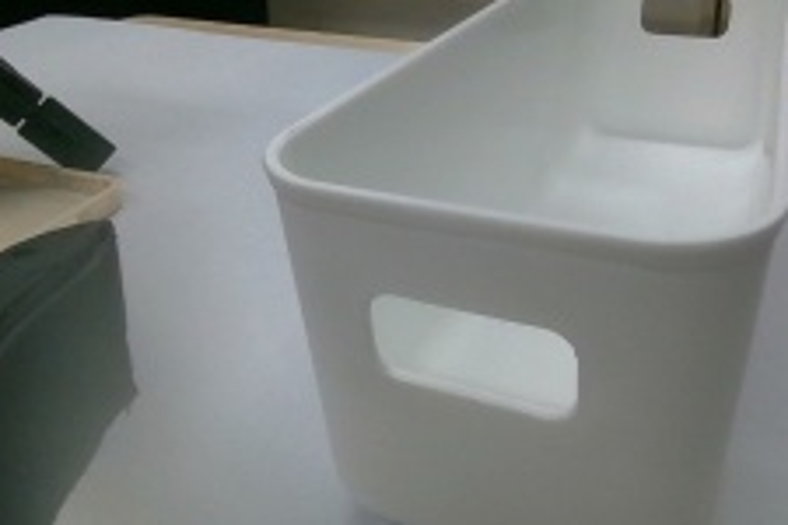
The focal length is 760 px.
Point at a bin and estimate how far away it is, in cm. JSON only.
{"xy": [558, 250], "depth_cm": 12.2}
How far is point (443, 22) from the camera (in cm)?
172.0
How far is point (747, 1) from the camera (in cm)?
34.1
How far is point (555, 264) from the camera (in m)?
0.124
